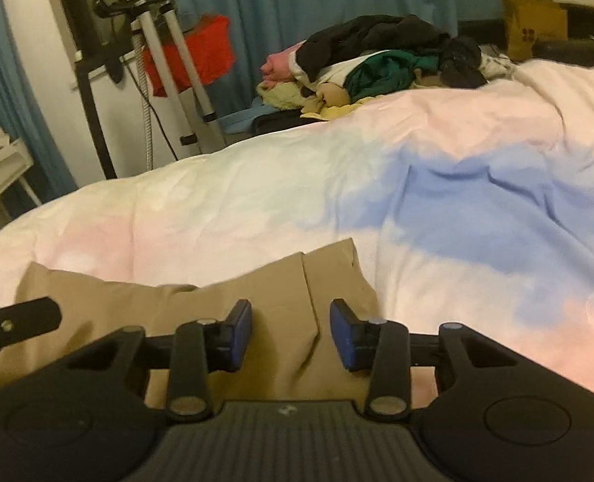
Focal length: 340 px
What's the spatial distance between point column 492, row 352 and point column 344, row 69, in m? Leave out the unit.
0.964
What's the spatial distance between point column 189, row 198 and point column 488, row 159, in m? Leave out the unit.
0.313
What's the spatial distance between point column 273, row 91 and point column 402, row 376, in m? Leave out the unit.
1.125
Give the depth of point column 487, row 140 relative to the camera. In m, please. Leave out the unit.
0.300
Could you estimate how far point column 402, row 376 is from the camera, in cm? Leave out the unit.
6.9
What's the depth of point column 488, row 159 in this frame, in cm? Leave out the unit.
27.8
